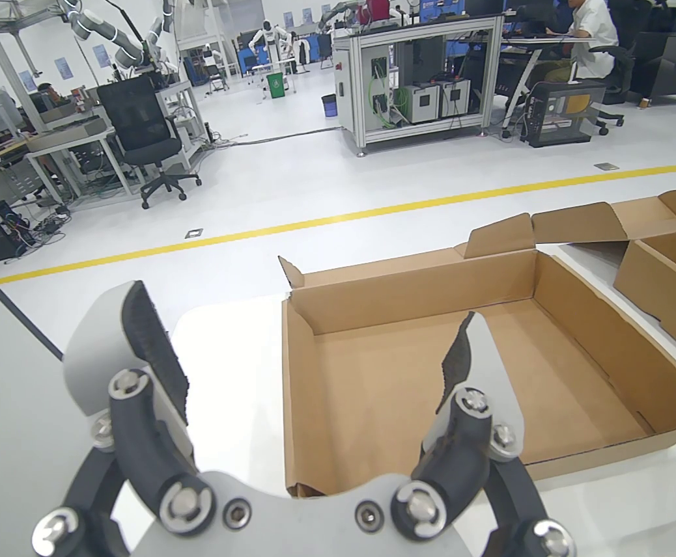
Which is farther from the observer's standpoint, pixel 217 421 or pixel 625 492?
pixel 217 421

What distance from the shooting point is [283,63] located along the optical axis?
19.906 feet

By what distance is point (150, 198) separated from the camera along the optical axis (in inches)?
117.91

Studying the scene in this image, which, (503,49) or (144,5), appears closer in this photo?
(503,49)

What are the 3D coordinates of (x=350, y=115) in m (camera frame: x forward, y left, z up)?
(3.044, -0.117, 1.541)

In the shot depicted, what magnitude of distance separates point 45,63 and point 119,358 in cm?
555.3

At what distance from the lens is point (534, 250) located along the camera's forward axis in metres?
0.402

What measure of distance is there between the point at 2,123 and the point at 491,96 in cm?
483.7

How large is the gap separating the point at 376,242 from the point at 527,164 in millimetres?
1473

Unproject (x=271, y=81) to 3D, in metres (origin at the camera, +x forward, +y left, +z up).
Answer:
(5.837, 1.241, 3.679)

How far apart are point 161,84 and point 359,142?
7.576ft

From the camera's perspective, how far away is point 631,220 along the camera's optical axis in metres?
0.421

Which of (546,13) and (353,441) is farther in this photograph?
(546,13)

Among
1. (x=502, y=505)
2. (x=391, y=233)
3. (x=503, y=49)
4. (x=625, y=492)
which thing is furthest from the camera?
(x=503, y=49)

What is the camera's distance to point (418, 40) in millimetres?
3004

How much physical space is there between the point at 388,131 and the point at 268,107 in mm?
3066

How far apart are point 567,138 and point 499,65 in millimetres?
947

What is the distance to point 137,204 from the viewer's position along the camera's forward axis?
9.469 ft

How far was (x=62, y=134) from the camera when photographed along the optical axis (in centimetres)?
275.2

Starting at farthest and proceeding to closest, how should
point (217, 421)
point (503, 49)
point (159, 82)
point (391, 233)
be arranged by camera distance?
point (159, 82), point (503, 49), point (391, 233), point (217, 421)

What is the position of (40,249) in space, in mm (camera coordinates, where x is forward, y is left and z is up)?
(2368, 2579, 268)

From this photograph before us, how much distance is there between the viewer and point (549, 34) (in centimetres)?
260.1

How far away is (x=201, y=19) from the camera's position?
5214 millimetres
